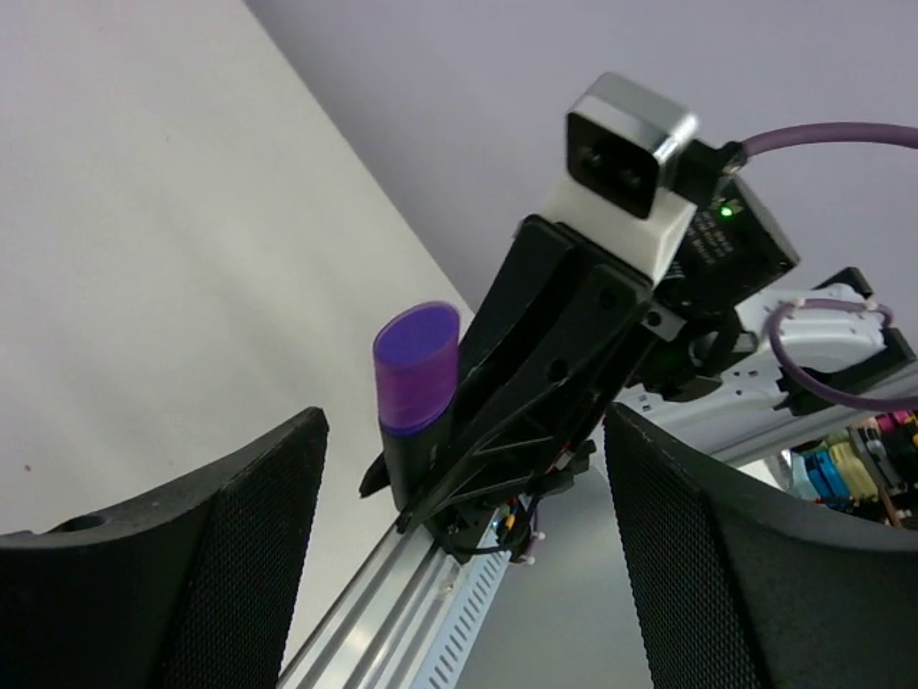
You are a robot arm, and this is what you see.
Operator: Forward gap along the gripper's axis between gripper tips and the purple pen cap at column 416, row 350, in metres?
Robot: 0.008 metres.
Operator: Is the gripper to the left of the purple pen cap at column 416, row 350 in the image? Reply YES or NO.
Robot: NO.
